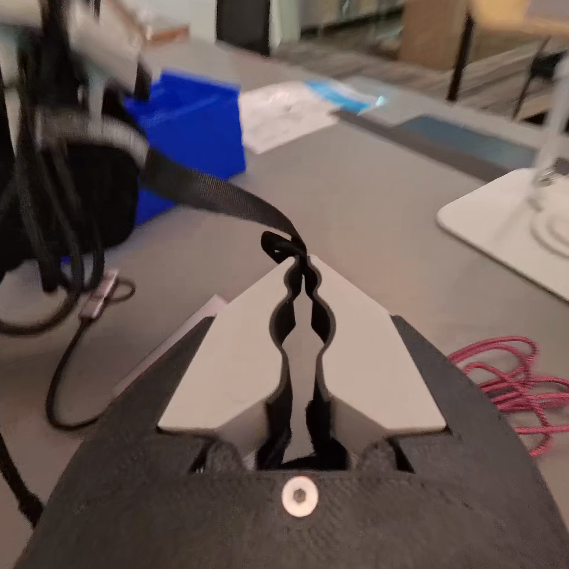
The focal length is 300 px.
The distance between the lens and pixel (28, 159) is 110 millimeters.
Pixel (565, 519) and pixel (28, 159) are 285 millimeters apart.
A string stretched from pixel (328, 184) to pixel (456, 351) would measure 275 millimeters.
The depth gap between pixel (428, 364) and the farther pixel (328, 184) is 320 millimeters.
